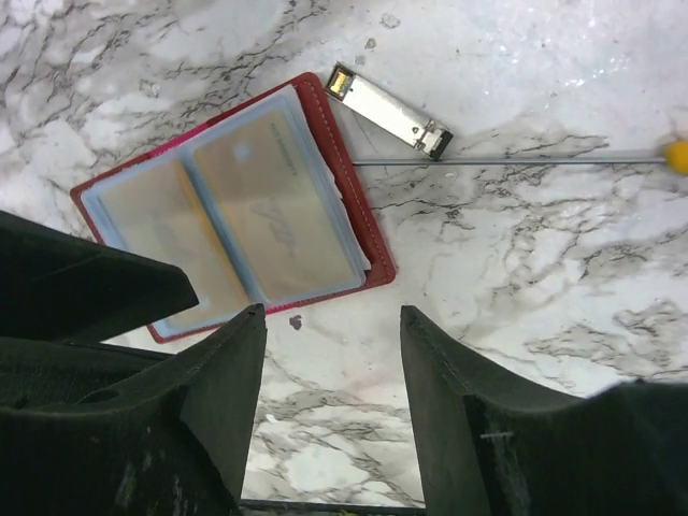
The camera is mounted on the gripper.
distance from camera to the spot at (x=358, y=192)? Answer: about 7.7 inches
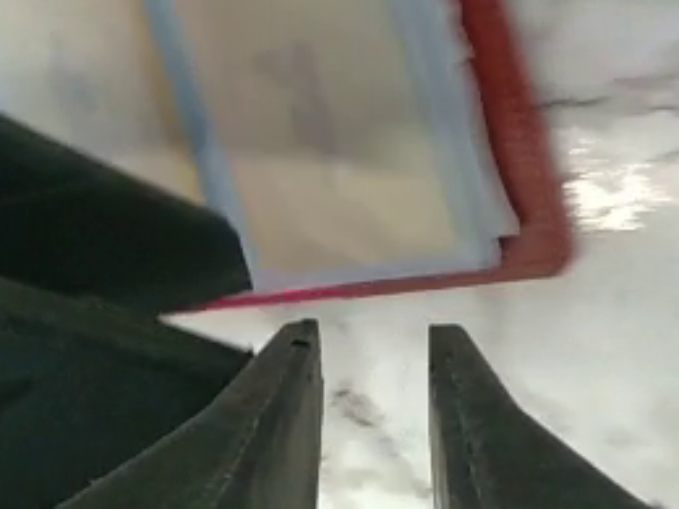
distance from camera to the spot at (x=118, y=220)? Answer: about 7.3 inches
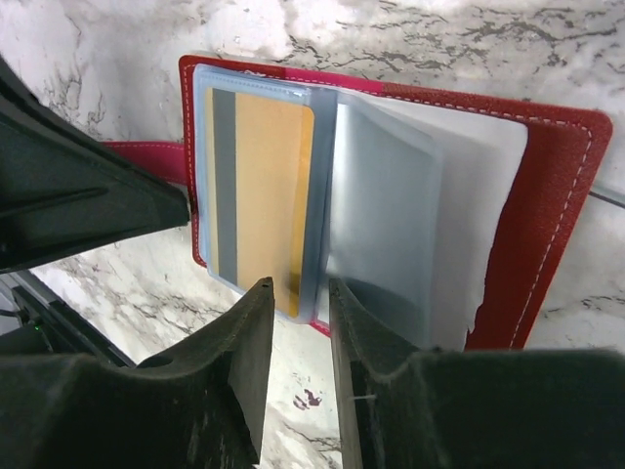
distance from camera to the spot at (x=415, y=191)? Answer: about 4.5 inches
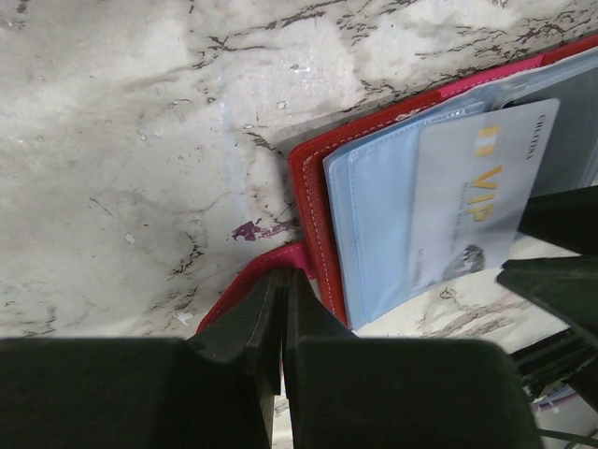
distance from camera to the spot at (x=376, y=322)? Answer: about 8.0 inches
